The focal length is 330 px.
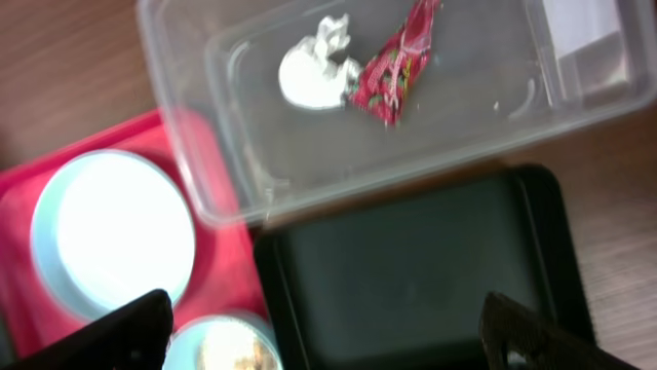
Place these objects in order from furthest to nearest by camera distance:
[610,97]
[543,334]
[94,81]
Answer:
[94,81], [610,97], [543,334]

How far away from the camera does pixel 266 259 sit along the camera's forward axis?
332 mm

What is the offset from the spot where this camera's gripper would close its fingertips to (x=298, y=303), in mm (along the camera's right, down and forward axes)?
(-28, 88, 249)

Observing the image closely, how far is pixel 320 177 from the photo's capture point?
332mm

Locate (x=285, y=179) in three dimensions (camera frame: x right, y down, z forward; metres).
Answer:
(-0.040, -0.005, 0.336)

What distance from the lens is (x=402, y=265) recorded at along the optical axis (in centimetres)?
32.8

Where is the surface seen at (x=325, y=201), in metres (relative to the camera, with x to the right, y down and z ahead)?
(0.001, 0.018, 0.331)

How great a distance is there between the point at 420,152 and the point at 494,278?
14.0 cm

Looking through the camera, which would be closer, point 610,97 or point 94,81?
point 610,97

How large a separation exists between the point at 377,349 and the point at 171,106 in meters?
0.294

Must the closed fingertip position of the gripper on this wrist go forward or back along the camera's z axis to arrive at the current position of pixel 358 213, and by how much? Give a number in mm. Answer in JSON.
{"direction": "forward", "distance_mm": 236}

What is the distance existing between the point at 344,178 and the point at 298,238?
0.256ft

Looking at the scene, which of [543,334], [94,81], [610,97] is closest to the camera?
[543,334]

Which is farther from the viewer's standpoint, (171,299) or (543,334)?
(171,299)

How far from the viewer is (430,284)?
0.325 meters

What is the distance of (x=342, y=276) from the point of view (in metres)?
0.336

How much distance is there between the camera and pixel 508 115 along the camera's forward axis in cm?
30.9

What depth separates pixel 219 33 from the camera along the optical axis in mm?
336

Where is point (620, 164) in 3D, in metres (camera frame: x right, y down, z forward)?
(0.268, -0.017, 0.299)

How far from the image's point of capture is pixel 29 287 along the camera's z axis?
0.380m

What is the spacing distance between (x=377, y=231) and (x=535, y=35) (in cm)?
22.8

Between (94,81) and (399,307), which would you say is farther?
(94,81)

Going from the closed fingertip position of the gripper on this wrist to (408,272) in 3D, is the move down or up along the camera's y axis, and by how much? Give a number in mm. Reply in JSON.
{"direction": "down", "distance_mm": 52}

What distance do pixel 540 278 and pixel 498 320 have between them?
0.926 ft

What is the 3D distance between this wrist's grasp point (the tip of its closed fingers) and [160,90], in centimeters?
21.9

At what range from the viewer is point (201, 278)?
0.355 meters

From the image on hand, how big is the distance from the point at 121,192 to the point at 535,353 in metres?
0.386
